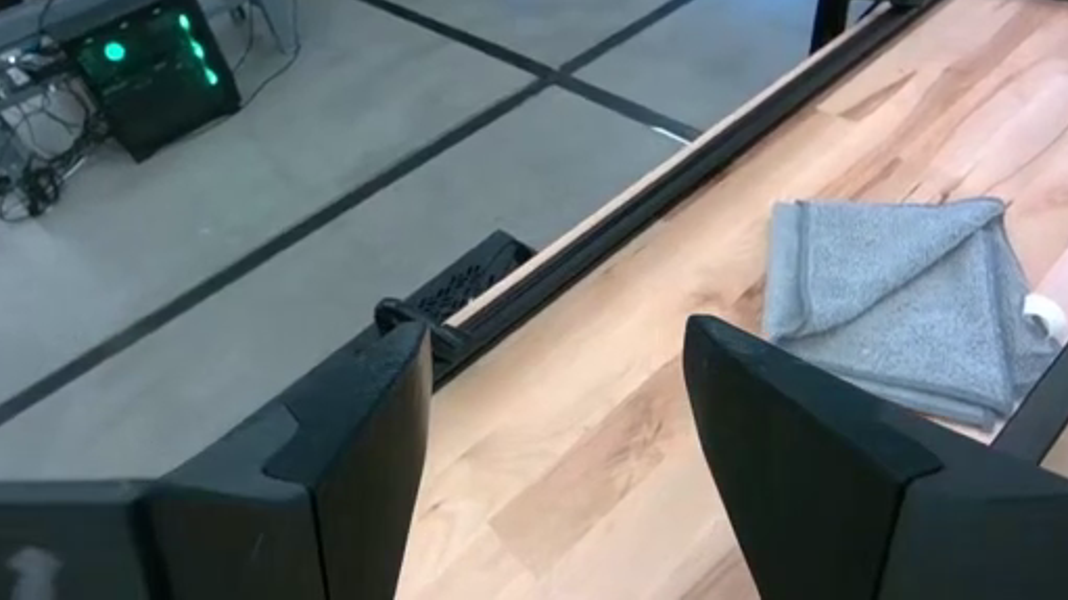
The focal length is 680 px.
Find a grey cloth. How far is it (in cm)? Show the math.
Position in the image: (895, 289)
Edge pixels: (765, 313), (1020, 313)
Size in the image = 1020 − 765 = 255 px
Physical size ≈ 14.9 cm
Distance = focal length × physical size / size in the image = 680 × 14.9 / 255 = 39.7 cm
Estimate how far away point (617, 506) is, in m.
0.378
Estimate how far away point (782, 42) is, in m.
2.285
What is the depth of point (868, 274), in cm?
44.3
